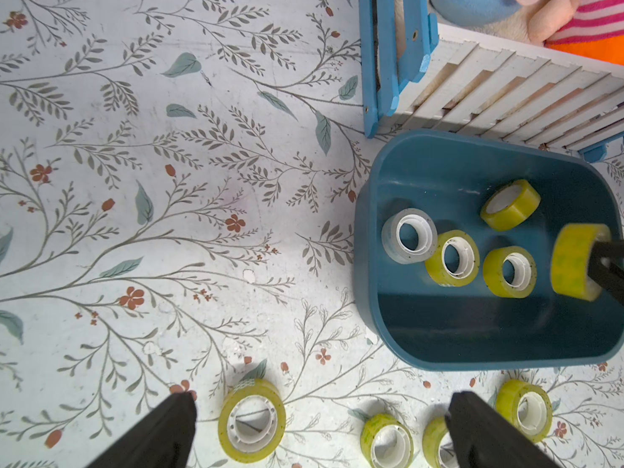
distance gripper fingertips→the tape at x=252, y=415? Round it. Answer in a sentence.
The tape at x=252, y=415 sits 16 cm from the gripper's fingertips.

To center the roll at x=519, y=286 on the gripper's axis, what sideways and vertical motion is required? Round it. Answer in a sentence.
The in-plane displacement from the gripper axis to the roll at x=519, y=286 amounts to 19 cm right and 7 cm down.

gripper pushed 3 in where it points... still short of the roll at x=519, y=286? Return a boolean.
True

